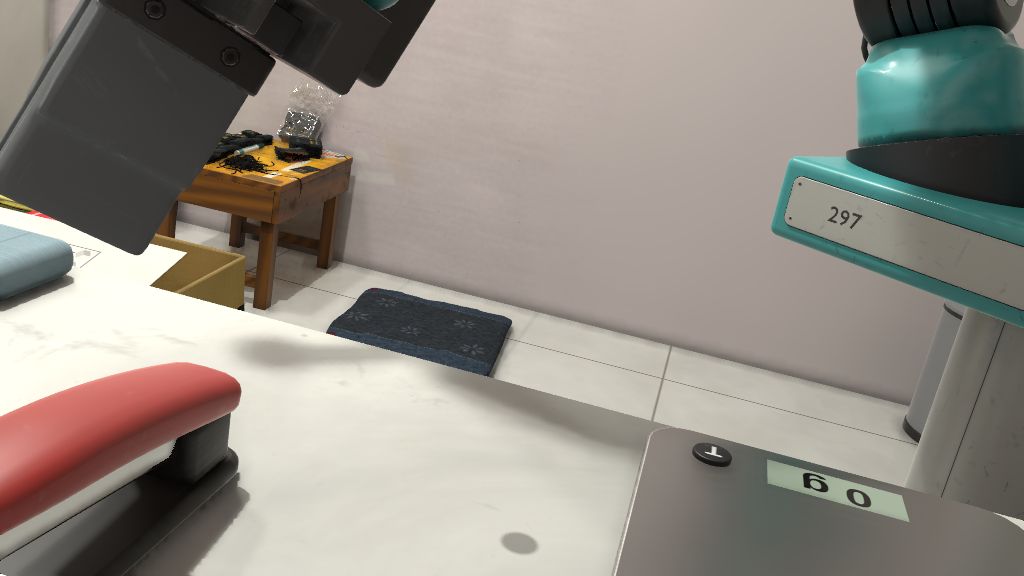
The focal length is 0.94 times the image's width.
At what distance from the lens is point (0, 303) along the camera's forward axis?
0.496 m

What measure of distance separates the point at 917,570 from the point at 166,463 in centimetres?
28.8

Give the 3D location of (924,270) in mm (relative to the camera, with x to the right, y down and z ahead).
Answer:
(356, -15, 834)

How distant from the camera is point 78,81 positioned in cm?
21.9

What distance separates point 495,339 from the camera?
2.506m

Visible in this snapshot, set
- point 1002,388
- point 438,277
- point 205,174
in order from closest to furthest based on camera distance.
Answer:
point 1002,388 < point 205,174 < point 438,277

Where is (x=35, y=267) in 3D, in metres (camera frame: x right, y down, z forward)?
(-0.252, -0.011, 0.511)

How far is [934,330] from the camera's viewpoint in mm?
2598

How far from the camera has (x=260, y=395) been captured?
0.452m

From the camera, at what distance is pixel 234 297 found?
2.063 meters

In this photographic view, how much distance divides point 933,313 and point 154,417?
2592mm

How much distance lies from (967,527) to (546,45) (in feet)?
7.725

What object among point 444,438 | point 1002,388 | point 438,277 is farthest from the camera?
point 438,277

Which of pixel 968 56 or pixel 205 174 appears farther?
pixel 205 174

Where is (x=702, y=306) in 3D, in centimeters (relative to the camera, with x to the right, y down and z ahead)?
(53.9, 5.2, 273.2)

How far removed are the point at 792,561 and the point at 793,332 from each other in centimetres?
242.4

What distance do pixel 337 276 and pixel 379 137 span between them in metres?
0.425

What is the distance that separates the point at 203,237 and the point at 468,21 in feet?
3.436

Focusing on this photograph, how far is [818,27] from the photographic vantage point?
96.98 inches

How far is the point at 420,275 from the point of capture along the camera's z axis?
291.3 cm

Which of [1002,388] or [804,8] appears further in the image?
[804,8]

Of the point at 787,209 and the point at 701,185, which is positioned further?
the point at 701,185

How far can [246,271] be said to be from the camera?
8.991 ft
